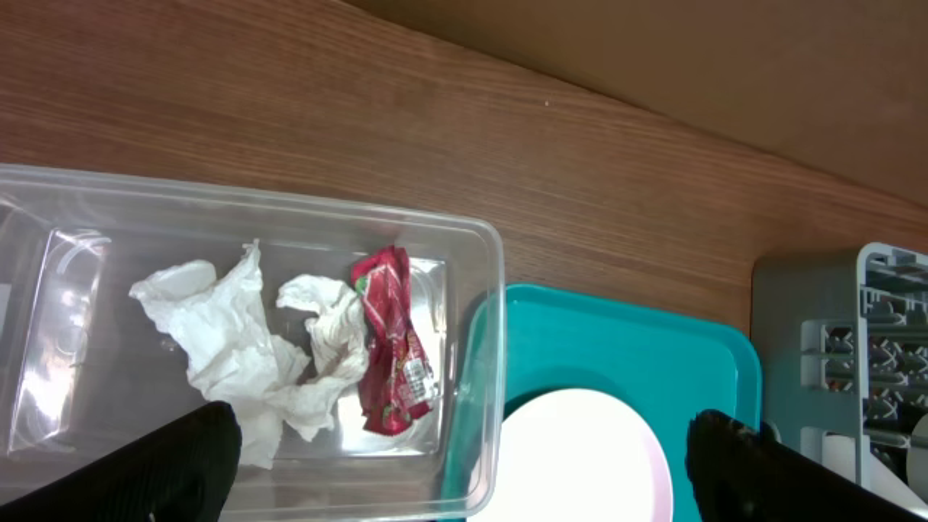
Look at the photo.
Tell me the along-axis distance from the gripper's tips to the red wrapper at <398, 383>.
0.199 meters
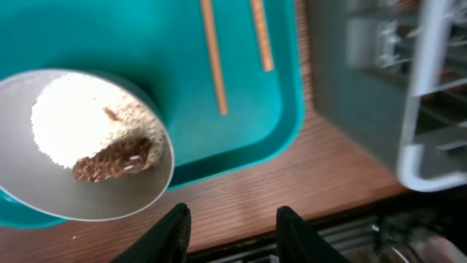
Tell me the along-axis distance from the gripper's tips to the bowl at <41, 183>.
0.072 meters
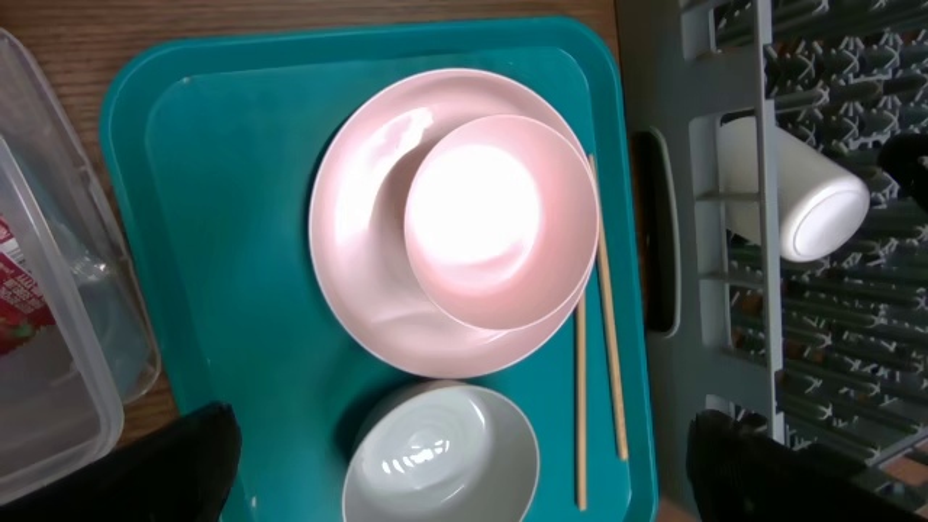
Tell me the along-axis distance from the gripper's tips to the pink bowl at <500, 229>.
0.212 meters
